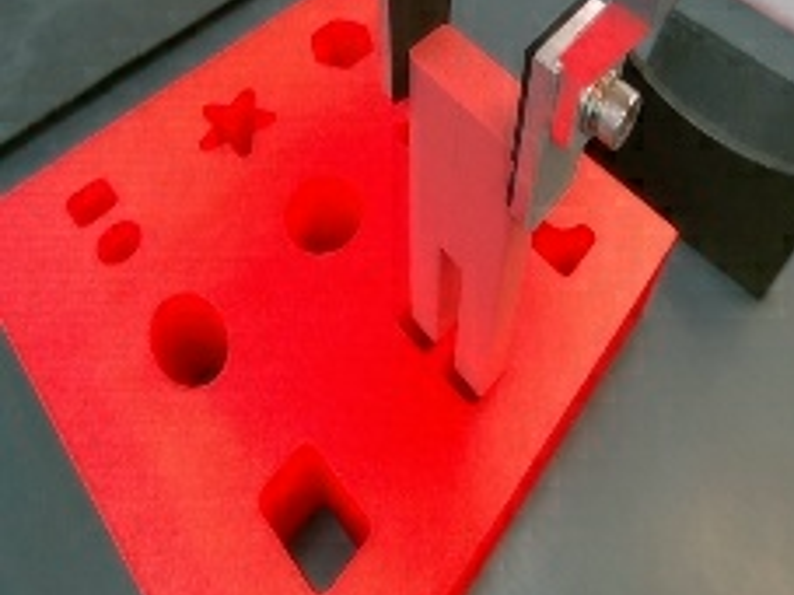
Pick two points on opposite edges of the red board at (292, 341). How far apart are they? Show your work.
Physical size ≈ 23.4 cm
Endpoints: (63, 158), (508, 514)
Apparent size = sqrt((508 - 63)^2 + (514 - 158)^2) = 570 px
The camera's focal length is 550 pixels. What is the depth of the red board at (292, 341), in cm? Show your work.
Distance = focal length * physical size / apparent size = 550 * 23.4 / 570 = 22.6 cm
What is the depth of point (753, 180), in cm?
27.1
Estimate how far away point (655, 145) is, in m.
0.302
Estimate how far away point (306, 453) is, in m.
0.200
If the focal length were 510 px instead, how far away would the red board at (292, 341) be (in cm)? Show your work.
Distance = focal length * physical size / apparent size = 510 * 23.4 / 570 = 20.9 cm
